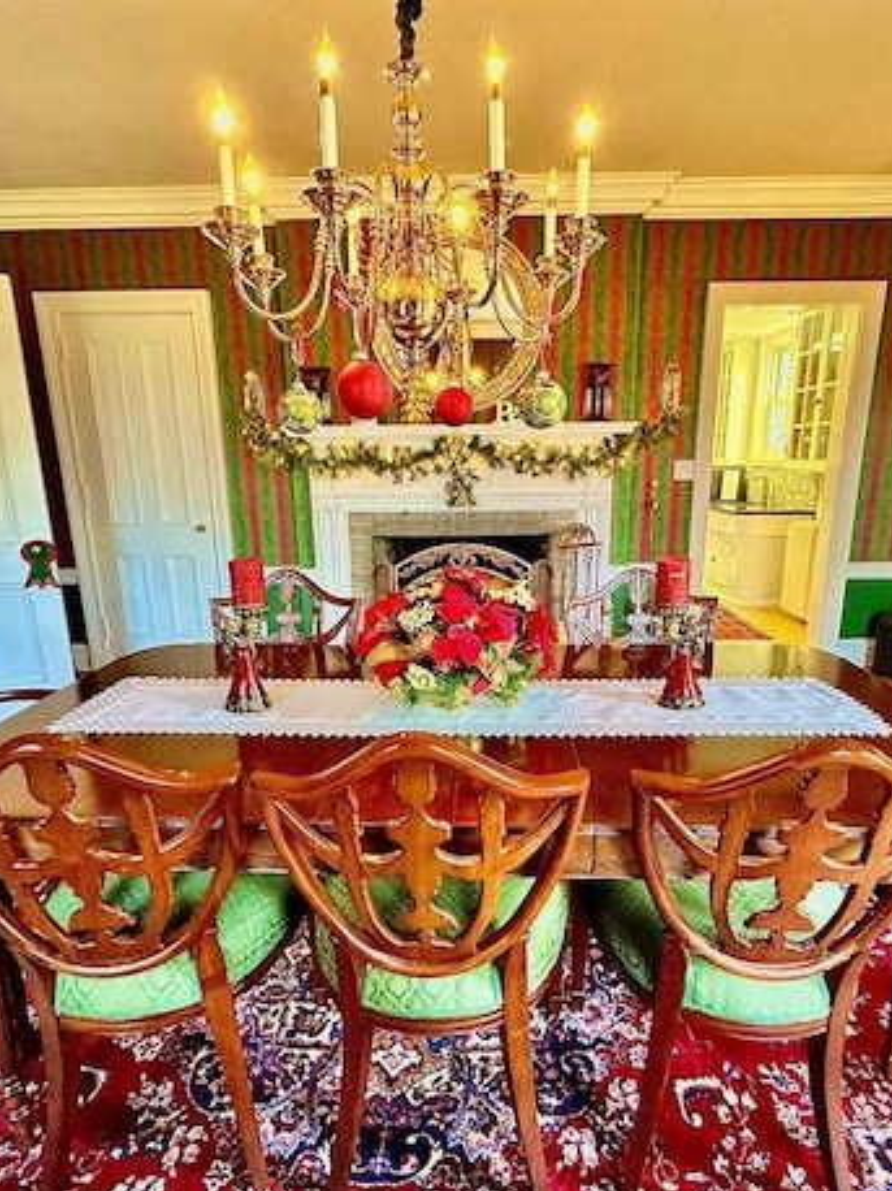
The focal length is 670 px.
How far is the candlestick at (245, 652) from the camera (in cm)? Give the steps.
Opposite edges: (247, 608), (248, 713)
True size ≈ 25.1 cm
Apparent size = √((248 − 247)² + (713 − 608)²) = 105 px
Depth = focal length × true size / apparent size = 670 × 25.1 / 105 = 160.2 cm
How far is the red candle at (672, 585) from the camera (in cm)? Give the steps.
Opposite edges: (671, 555), (671, 607)
True size ≈ 12.8 cm
Apparent size = 607 − 555 = 52 px
Depth = focal length × true size / apparent size = 670 × 12.8 / 52 = 164.9 cm
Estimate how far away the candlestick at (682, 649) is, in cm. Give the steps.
Opposite edges: (681, 606), (680, 710)
True size ≈ 24.5 cm
Apparent size = √((681 − 680)² + (710 − 606)²) = 104 px
Depth = focal length × true size / apparent size = 670 × 24.5 / 104 = 157.8 cm
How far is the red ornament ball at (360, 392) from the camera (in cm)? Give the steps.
Opposite edges: (362, 356), (362, 421)
True size ≈ 16.1 cm
Apparent size = 421 − 356 = 65 px
Depth = focal length × true size / apparent size = 670 × 16.1 / 65 = 166.0 cm
